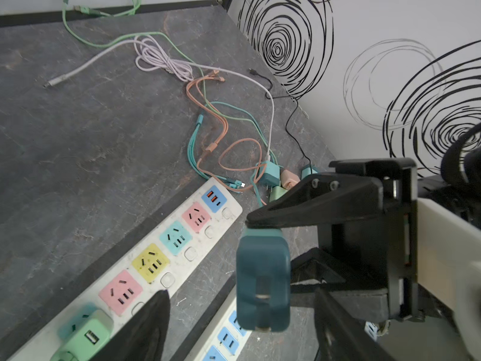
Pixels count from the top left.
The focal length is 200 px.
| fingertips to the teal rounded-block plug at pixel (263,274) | 0.4 inches to the right, 0.3 inches up, 0.3 inches forward |
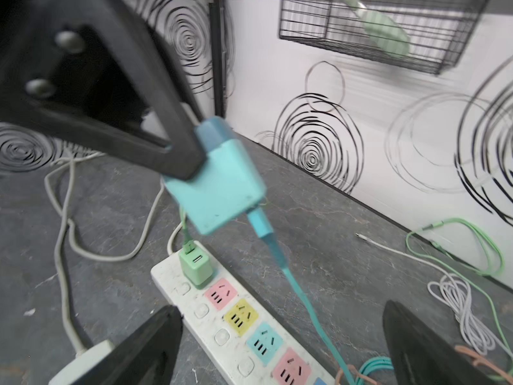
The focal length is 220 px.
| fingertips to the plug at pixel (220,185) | 1.2 inches to the left, 1.6 inches up, 1.4 inches forward |
